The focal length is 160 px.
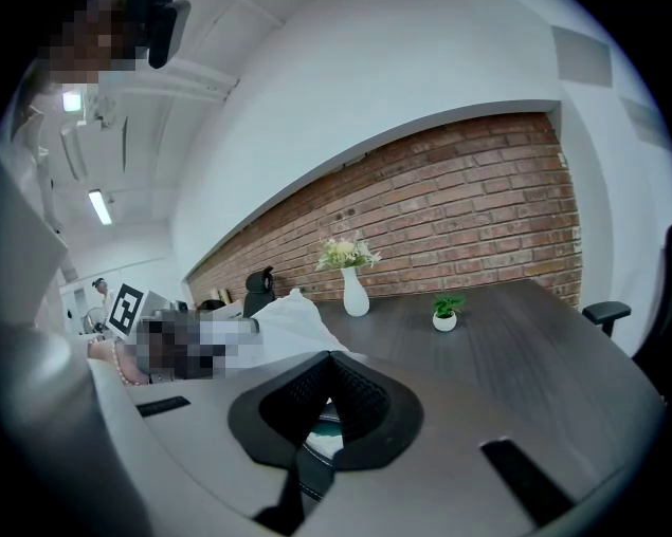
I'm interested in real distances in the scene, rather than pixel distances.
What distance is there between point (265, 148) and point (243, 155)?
9.49 inches

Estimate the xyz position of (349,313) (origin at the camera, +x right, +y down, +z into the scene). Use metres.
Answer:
(0.057, 0.185, 0.640)

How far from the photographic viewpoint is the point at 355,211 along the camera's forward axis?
2.447 ft

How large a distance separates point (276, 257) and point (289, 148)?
0.69 metres

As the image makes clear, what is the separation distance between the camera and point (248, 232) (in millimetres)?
1206

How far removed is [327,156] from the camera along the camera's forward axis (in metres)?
0.61

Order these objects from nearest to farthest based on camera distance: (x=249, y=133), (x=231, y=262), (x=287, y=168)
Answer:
(x=287, y=168), (x=249, y=133), (x=231, y=262)

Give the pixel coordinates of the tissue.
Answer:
[290,317]

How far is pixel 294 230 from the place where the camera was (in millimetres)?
954

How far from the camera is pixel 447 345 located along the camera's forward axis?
0.32m

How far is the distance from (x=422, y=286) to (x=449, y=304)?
1.084 ft

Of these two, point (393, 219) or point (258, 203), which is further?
point (258, 203)

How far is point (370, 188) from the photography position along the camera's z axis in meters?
0.68

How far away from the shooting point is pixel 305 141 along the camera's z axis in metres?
0.64

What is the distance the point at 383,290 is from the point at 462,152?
0.70m

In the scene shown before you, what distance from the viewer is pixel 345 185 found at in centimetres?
73.6

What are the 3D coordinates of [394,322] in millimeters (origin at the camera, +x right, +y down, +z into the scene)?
(194, 181, 497)

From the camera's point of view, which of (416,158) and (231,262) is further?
(231,262)
